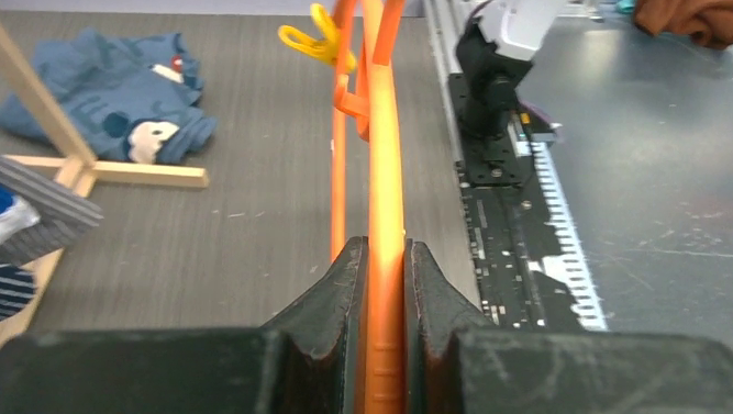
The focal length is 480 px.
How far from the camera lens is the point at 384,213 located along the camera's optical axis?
5.26 inches

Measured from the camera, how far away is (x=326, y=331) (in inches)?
3.09

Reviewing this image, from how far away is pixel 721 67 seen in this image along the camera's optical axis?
2.395 feet

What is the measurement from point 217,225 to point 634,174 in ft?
1.732

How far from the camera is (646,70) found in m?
0.719

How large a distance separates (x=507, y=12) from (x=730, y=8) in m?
0.487

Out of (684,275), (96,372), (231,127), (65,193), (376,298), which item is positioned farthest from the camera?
(231,127)

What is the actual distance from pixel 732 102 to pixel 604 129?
0.230 meters

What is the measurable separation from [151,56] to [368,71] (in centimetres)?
59.6

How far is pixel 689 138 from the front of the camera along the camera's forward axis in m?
0.642

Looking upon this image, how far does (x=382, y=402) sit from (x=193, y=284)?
444mm

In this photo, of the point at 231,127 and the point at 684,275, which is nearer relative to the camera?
the point at 684,275

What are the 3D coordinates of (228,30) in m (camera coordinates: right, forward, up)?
(-0.214, 0.737, 0.274)

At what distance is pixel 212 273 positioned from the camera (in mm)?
516

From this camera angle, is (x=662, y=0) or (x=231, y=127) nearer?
(x=231, y=127)

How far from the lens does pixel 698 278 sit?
20.62 inches

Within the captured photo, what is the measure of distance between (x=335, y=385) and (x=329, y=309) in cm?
2.6

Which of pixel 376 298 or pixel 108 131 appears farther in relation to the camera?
pixel 108 131

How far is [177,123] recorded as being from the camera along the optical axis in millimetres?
583

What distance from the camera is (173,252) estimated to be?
0.528m

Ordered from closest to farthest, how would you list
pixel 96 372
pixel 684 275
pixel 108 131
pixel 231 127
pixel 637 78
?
1. pixel 96 372
2. pixel 684 275
3. pixel 108 131
4. pixel 231 127
5. pixel 637 78

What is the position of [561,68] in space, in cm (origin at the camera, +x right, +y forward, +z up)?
(30.1, 71.5, 21.4)

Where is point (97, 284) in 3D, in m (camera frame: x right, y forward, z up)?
(-0.278, 0.505, -0.081)
